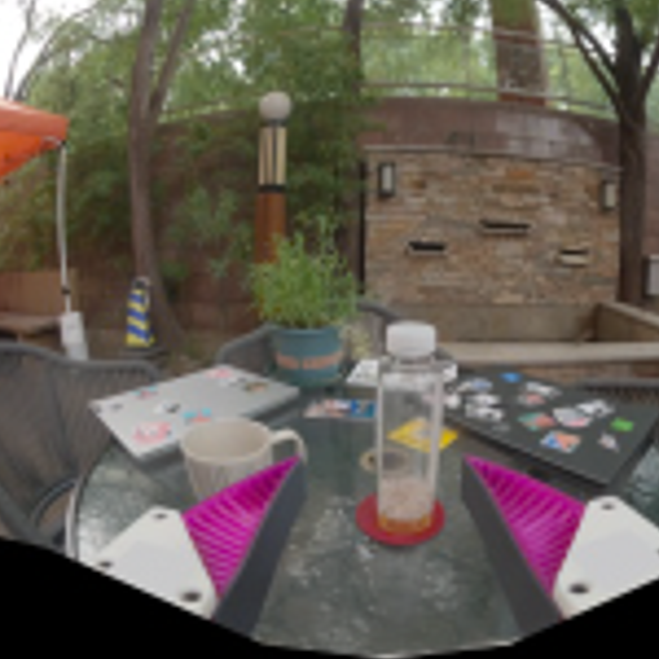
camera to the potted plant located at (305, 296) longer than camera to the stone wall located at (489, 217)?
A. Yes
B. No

B. No

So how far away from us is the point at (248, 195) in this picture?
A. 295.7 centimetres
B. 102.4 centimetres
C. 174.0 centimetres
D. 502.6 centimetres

A. 295.7 centimetres

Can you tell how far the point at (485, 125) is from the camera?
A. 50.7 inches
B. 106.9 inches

B. 106.9 inches

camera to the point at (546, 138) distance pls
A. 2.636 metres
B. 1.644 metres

A. 2.636 metres

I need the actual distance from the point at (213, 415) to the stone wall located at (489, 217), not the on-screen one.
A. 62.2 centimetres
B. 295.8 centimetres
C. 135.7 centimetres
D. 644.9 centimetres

B. 295.8 centimetres

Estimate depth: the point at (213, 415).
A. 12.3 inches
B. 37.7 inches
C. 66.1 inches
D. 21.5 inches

D. 21.5 inches

